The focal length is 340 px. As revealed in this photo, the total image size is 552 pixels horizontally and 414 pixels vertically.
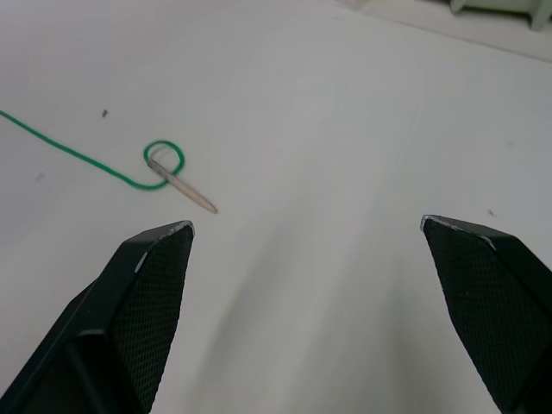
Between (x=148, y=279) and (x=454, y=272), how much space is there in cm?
7.4

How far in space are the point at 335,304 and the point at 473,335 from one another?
0.272 feet

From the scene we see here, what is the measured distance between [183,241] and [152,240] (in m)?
0.02

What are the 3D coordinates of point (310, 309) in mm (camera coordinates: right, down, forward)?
(16, 49, 157)

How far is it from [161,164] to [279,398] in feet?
0.49

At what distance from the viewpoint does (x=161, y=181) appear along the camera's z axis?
0.21 m

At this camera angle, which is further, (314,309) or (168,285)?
(314,309)

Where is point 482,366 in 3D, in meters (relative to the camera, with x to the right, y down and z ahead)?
(0.046, 0.036, 0.074)

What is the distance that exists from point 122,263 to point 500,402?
8.2cm

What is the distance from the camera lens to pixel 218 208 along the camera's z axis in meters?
0.20

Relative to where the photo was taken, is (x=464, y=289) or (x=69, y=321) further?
(x=464, y=289)

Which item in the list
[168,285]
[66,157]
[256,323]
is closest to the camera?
[168,285]

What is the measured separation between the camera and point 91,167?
21.2 centimetres

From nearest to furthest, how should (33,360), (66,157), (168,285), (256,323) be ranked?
1. (33,360)
2. (168,285)
3. (256,323)
4. (66,157)

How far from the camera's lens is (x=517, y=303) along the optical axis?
6.3 cm

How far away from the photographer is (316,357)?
5.62 inches

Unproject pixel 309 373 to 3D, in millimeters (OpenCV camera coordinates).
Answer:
(14, 70, 139)

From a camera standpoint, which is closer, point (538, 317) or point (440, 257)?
point (538, 317)

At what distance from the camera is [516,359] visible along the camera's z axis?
2.51 inches

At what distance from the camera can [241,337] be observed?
0.15 m

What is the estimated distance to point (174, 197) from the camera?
200 mm

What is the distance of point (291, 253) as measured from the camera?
0.575 feet

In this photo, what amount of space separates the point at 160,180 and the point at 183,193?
0.060 feet
